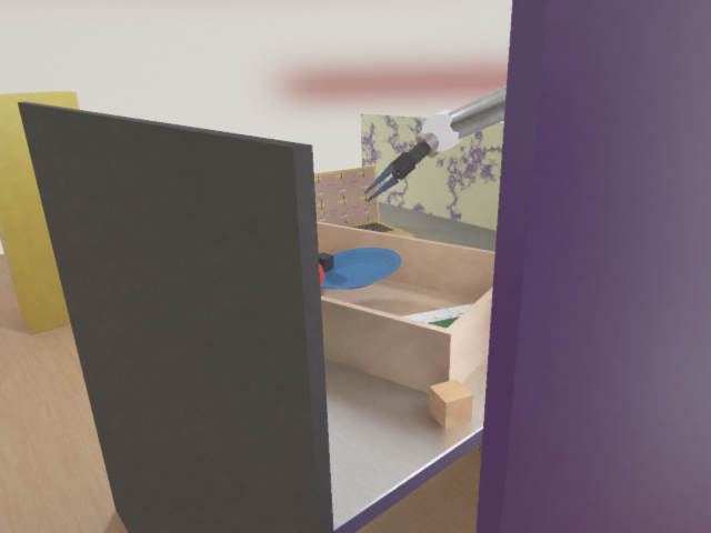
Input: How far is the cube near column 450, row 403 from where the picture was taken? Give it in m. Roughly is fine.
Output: 0.8
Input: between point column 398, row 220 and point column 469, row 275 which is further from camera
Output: point column 398, row 220
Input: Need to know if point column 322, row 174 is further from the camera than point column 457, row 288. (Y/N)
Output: Y
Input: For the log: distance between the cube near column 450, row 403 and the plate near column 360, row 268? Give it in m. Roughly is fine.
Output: 0.5
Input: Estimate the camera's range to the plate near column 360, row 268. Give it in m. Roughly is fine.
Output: 1.2
